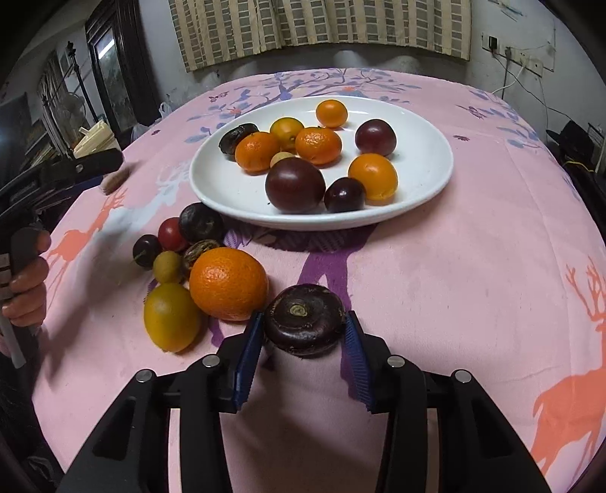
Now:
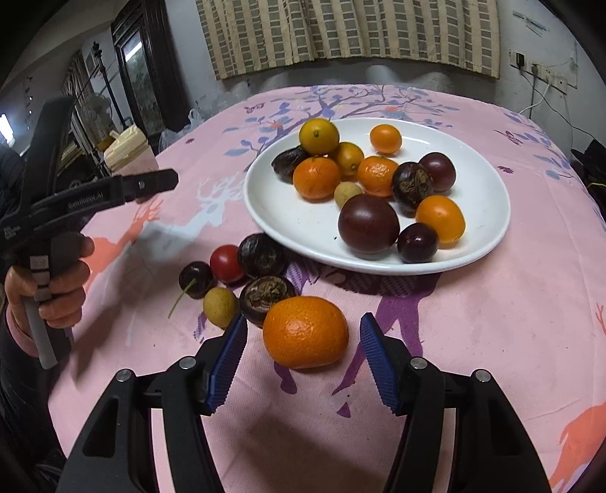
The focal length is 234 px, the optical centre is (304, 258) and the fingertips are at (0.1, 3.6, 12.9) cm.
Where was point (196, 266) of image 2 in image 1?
[146, 239]
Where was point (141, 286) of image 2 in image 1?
[105, 267]
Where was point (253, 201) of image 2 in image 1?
[197, 177]
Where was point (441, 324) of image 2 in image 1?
[372, 277]
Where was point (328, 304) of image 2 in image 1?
[247, 256]
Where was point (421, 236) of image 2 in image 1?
[346, 190]
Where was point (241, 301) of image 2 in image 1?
[182, 264]
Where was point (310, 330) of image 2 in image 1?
[224, 276]
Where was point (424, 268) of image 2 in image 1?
[345, 217]
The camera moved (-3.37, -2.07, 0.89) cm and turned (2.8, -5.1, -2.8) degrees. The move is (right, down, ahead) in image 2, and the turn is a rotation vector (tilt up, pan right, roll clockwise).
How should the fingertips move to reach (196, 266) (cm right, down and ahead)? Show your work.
In image 1: (146, 239)
Lens distortion: too large to triangulate
Depth by eye ≈ 16.8 cm
Right of the camera ≈ -8.4 cm
Down from the camera ≈ 0.6 cm
From the fingertips = (right, down, depth) - fingertips = (-8.4, 0.6, 16.8) - (0.1, 3.6, 12.9) = (-8.5, -3.0, 3.9) cm
Would the fingertips close on that exact spot? no
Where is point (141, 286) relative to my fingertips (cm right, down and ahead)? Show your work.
In image 1: (105, 267)
Lens distortion: too large to triangulate
Depth by eye ≈ 19.6 cm
Right of the camera ≈ -16.7 cm
Down from the camera ≈ 2.8 cm
From the fingertips = (right, down, depth) - fingertips = (-16.7, 2.8, 19.6) - (0.1, 3.6, 12.9) = (-16.8, -0.8, 6.7) cm
Would the fingertips close on that exact spot? no
